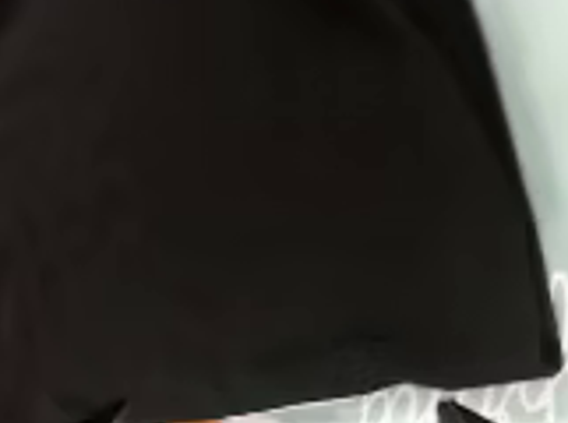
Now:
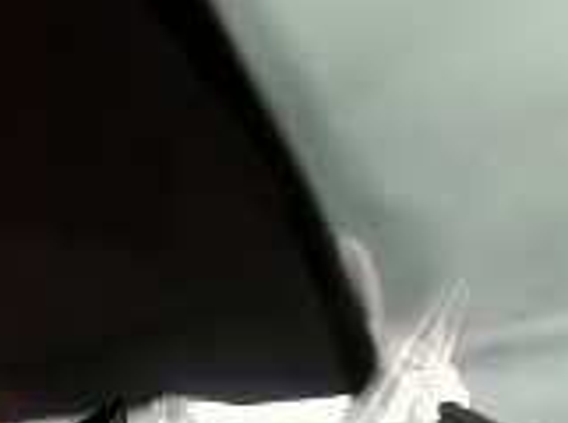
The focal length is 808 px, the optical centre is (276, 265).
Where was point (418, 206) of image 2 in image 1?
out of view
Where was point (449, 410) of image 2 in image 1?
on the gripper
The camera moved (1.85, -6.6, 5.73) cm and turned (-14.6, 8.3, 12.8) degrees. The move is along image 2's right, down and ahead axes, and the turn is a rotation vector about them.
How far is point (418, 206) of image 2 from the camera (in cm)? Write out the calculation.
Same point in image 1: out of view, so can't triangulate
Depth by eye ≈ 16.2 cm
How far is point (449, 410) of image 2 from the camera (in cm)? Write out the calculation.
Same point in image 1: it moves with the camera, so can't triangulate
Depth by eye ≈ 18.8 cm
